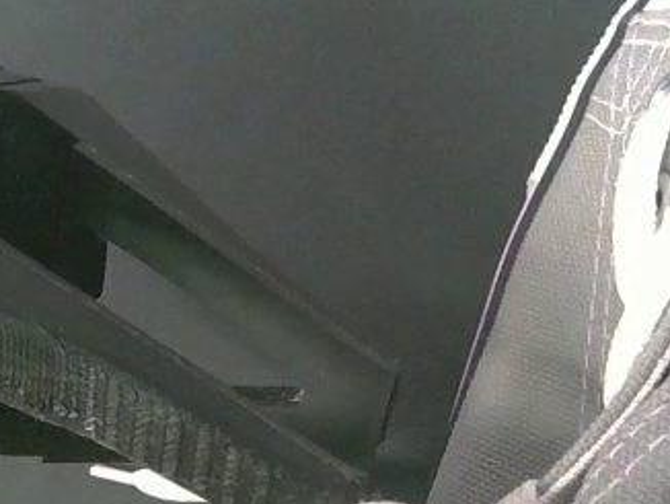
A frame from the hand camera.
What's the range from the camera to the spot at pixel (338, 192)? Answer: about 0.203 m
The spot at pixel (325, 5) is further than the spot at pixel (77, 400) by how much? Answer: about 0.146 m
The spot at pixel (70, 476) or the spot at pixel (381, 387), which one's closer? Answer: the spot at pixel (381, 387)
At what distance from the camera does the spot at pixel (545, 196) appear? Answer: about 0.141 m
How far does the spot at pixel (638, 303) lie from the point of view of this shot? Answer: about 0.101 m
Taking depth into account, what's the distance between the spot at pixel (638, 303) and the spot at pixel (70, 476)? Answer: about 0.169 m
